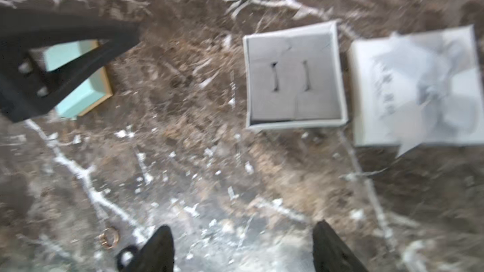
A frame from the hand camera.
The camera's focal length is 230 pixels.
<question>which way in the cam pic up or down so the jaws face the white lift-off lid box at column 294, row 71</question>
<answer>up</answer>
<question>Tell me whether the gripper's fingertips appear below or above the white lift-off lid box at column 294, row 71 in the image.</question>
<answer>below</answer>
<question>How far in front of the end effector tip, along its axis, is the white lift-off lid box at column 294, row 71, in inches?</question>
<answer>4.1</answer>
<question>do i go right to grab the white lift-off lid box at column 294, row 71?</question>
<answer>yes</answer>
